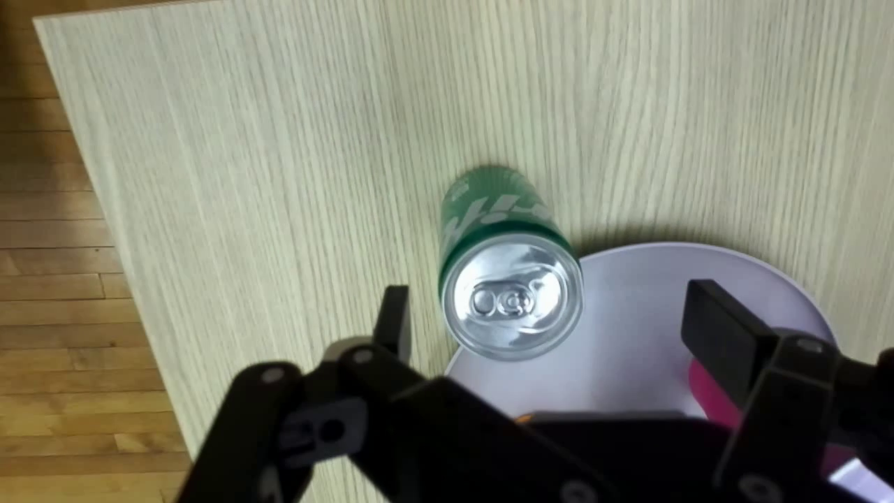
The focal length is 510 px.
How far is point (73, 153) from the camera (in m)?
1.040
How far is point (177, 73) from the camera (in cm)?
27.2
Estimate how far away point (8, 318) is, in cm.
116.4
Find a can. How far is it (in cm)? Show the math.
Location: (510, 281)
Opposite edges: (441, 263), (578, 263)
Apparent span = 578 − 441 = 137 px
True span ≈ 5.2 cm
Distance from the camera = focal length × true span / apparent span = 510 × 5.2 / 137 = 19.4 cm
